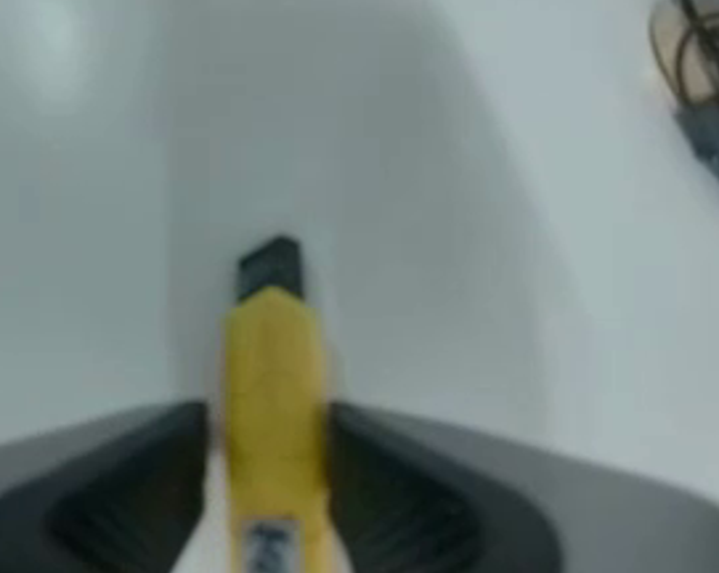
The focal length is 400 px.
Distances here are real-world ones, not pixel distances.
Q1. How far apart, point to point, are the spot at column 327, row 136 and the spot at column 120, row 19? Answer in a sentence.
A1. Going straight from the spot at column 327, row 136 to the spot at column 120, row 19 covers 11.3 centimetres.

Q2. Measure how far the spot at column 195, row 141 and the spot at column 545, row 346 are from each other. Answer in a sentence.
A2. The estimated distance from the spot at column 545, row 346 to the spot at column 195, row 141 is 14.5 centimetres.

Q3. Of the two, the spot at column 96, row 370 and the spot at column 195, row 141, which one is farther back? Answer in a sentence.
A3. In terms of distance to the camera, between the spot at column 96, row 370 and the spot at column 195, row 141 the larger belongs to the spot at column 195, row 141.

